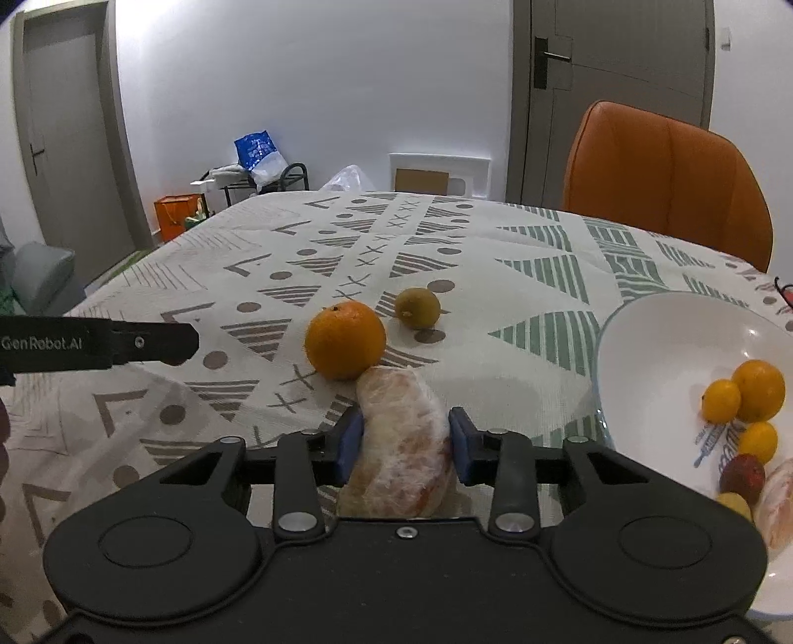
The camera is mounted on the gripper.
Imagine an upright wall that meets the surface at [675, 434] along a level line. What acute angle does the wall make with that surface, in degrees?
~86°.

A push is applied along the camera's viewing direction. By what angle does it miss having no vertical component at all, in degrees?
~37°.

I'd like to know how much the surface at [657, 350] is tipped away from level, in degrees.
~41°.

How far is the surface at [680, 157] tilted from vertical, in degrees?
~25°.

